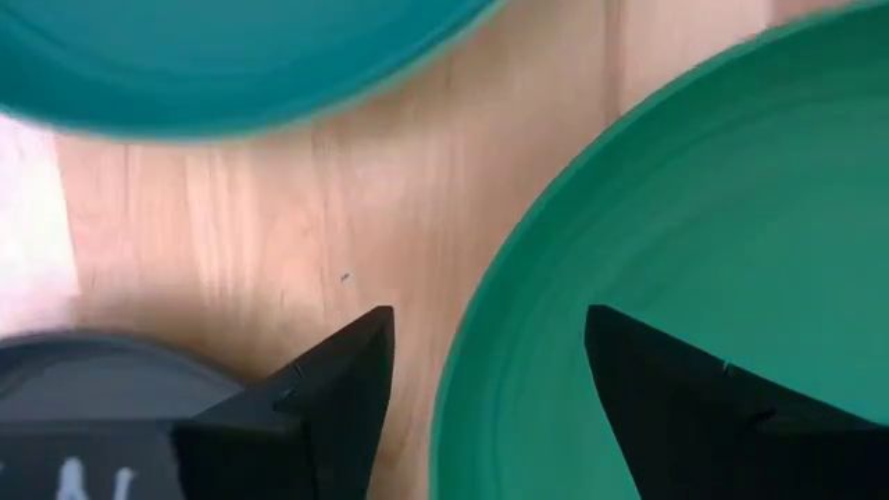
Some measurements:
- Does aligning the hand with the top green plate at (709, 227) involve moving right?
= yes
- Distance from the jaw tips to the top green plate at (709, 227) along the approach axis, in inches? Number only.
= 1.6
